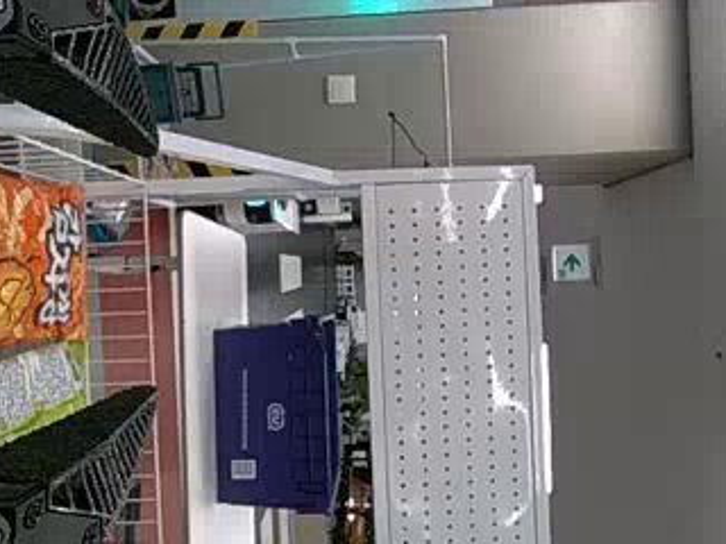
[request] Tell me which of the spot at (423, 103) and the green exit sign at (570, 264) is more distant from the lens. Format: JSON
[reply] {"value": "green exit sign at (570, 264)"}
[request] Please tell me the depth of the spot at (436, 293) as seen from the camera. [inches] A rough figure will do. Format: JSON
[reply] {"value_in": 21}
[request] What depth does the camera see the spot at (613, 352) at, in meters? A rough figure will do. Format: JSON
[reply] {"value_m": 2.96}
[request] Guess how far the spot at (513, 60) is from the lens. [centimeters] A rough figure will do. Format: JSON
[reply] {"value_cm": 220}
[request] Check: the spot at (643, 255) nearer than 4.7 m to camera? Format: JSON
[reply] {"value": true}
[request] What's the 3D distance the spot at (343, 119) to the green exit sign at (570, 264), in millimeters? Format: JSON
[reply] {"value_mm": 1818}
